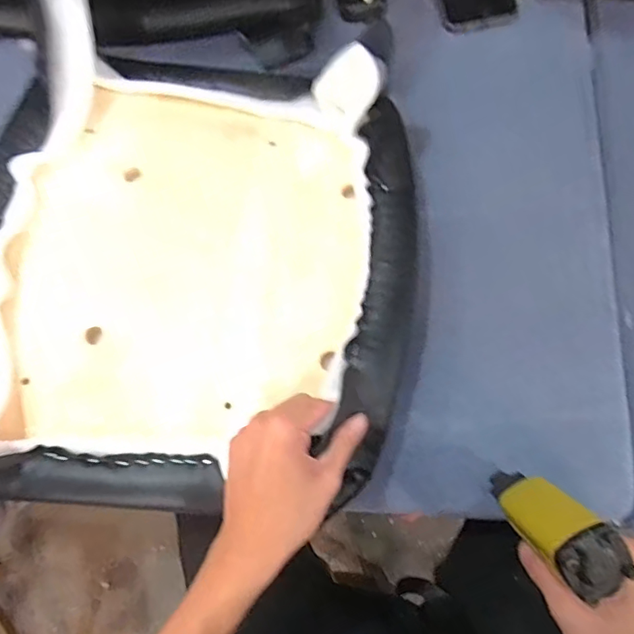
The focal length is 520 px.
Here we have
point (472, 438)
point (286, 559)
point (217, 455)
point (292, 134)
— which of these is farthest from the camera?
point (292, 134)

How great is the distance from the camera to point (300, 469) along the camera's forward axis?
349 mm

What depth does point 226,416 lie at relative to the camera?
44.8 centimetres

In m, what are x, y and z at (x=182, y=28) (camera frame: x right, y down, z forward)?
(-0.161, -0.340, 0.653)

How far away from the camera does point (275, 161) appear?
1.760 ft

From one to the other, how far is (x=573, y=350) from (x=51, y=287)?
1.636 ft

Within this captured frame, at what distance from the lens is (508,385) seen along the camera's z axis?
1.630 feet

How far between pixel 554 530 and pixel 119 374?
0.375 meters

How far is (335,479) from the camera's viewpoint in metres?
0.369

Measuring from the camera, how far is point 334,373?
0.443m

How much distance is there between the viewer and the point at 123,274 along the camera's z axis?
49.9 centimetres

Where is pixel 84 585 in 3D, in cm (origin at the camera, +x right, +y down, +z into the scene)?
(-54.9, 63.5, 114.0)

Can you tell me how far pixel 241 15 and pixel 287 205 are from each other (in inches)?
10.29

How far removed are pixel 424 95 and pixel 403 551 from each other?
3.210 ft

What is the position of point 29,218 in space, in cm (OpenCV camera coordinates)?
(-28.3, -9.5, 50.8)

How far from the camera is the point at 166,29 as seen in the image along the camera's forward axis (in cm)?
65.7

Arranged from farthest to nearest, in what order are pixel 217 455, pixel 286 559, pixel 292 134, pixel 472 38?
1. pixel 472 38
2. pixel 292 134
3. pixel 217 455
4. pixel 286 559

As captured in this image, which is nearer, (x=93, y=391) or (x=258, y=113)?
(x=93, y=391)

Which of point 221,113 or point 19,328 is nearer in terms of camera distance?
point 19,328

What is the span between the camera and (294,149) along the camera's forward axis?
54.0 cm

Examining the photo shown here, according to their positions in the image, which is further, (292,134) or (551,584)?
(292,134)

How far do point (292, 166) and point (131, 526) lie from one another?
1.009 meters

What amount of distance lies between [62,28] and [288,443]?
1.563 ft
